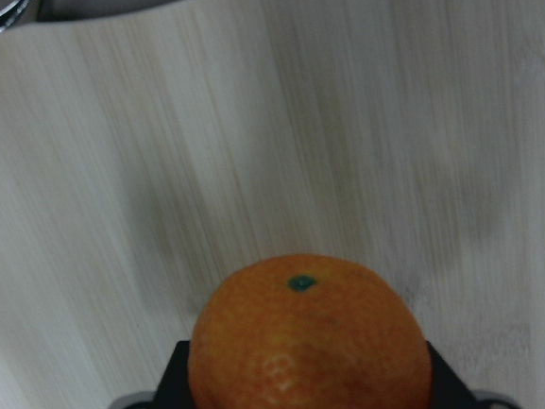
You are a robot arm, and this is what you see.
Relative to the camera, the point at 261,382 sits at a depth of 10.6 centimeters.
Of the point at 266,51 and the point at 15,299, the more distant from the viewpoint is the point at 15,299.
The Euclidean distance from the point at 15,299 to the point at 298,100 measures 12.6 centimeters.
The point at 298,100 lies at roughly 14.3 centimeters from the camera.
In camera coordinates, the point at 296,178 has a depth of 15.2 centimeters.
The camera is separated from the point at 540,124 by 15.2 centimeters.
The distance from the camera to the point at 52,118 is 14.1 centimeters.
